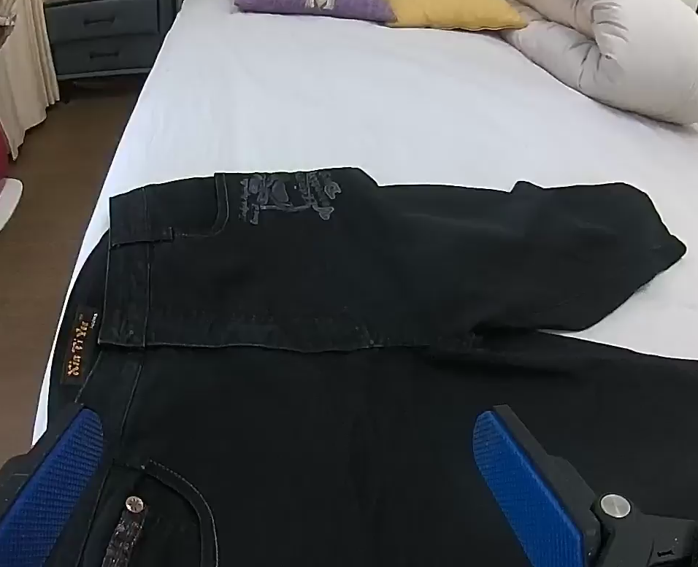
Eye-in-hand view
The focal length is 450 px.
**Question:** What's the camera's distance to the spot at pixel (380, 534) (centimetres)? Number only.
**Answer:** 26

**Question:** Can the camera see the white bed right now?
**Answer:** yes

